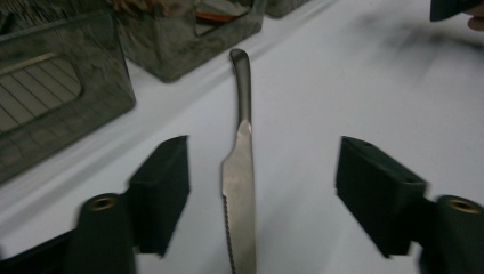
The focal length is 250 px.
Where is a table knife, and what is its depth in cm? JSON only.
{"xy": [240, 171], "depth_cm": 16.7}
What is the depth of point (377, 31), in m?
0.325
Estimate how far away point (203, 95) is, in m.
0.215
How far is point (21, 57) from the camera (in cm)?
12.1
